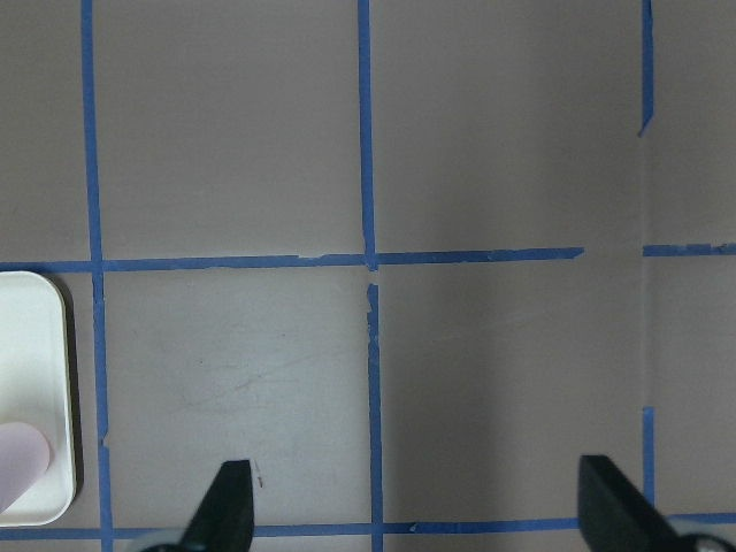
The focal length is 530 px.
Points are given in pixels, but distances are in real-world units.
1. If I drew a straight line from the point at (288, 414) to the point at (337, 307), how long would it be? Reply in plain English.
As the crow flies, the point at (288, 414) to the point at (337, 307) is 10.5 cm.
2. Guess how far the point at (612, 347) is from the lens. Reply in plain English.
The point at (612, 347) is at a depth of 47.1 cm.
3. the point at (530, 497) further than 37 cm from cam
yes
4. Give me the depth of the point at (304, 78). Reply in plain English.
Relative to the camera, the point at (304, 78) sits at a depth of 46.6 cm.
5. What's the z-distance of the point at (337, 307) from the camera? Reply in plain English.
The point at (337, 307) has a depth from the camera of 47.2 cm.
6. More than 25 cm between the camera and the point at (260, 483)?
yes
